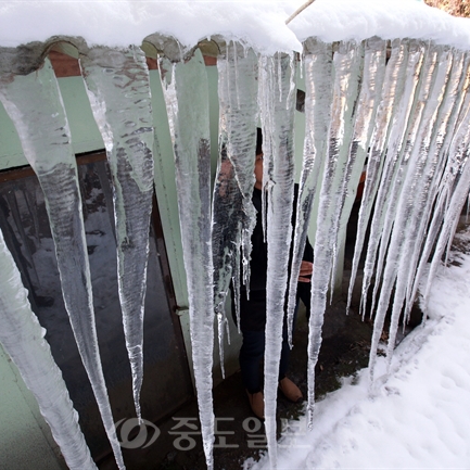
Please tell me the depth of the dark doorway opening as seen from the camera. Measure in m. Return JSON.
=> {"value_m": 1.91}
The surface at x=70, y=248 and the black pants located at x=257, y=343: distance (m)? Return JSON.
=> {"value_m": 1.44}
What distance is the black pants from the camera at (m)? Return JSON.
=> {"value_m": 2.16}
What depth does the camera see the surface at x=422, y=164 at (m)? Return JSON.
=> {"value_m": 1.74}
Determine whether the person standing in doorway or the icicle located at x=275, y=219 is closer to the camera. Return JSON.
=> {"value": "icicle"}
